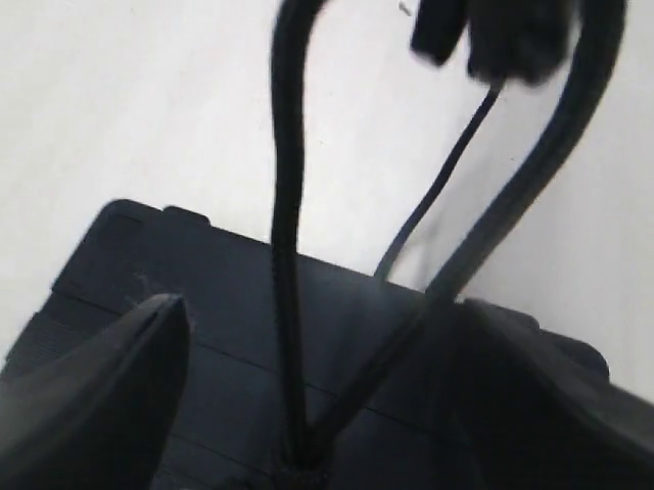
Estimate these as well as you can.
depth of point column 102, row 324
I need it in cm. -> 24.9 centimeters
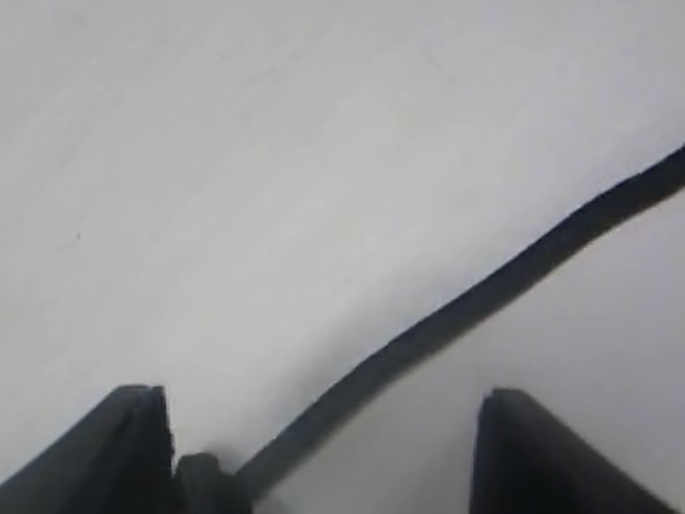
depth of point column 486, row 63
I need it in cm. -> 20.7 centimeters
